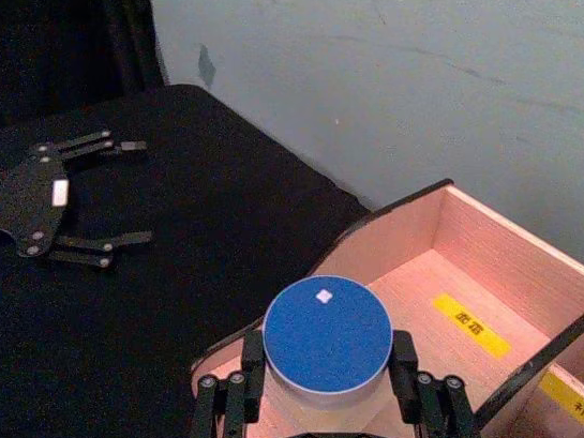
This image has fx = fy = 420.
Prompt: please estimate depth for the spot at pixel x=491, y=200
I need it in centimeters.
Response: That's 33.5 centimeters.

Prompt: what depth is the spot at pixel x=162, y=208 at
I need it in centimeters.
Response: I'd estimate 48.5 centimeters.

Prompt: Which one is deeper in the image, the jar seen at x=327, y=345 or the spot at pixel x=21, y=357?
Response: The spot at pixel x=21, y=357 is farther.

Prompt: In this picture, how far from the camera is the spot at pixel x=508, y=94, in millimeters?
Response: Its depth is about 285 millimeters.

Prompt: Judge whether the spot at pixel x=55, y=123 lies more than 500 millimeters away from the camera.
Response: Yes.

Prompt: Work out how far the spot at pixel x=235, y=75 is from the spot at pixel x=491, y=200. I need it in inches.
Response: Roughly 17.0 inches.

